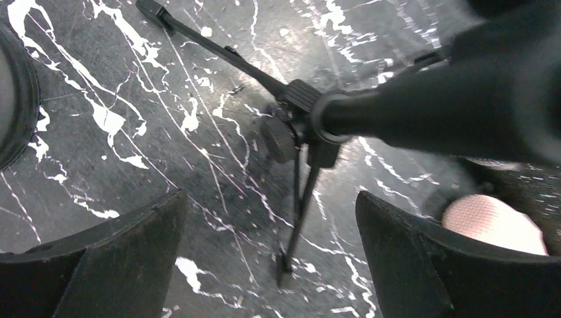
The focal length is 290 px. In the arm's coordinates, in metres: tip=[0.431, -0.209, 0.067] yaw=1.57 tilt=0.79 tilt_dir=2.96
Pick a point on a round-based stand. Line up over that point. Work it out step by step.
Round-based stand: at (18, 79)
Going straight down, the gripper lands at: (260, 181)
Error right in the picture ≈ -0.131 m
Error up in the picture ≈ 0.061 m
Picture right, in the arm's axes = (cos(yaw), sin(yaw)) = (cos(1.57), sin(1.57)) = (0.001, 1.000)
Picture up, in the arm's axes = (-sin(yaw), cos(yaw)) = (-1.000, 0.001)
Move = error right · picture right + error up · picture up = -0.131 · (0.001, 1.000) + 0.061 · (-1.000, 0.001) = (-0.061, -0.131) m
Target = tip + move = (0.431, -0.209) + (-0.061, -0.131) = (0.370, -0.340) m
Distance to move = √((-0.061)² + (-0.131)²) = 0.145 m
Lined up before moving (within 0.02 m)? 0.145 ≥ 0.02, so no
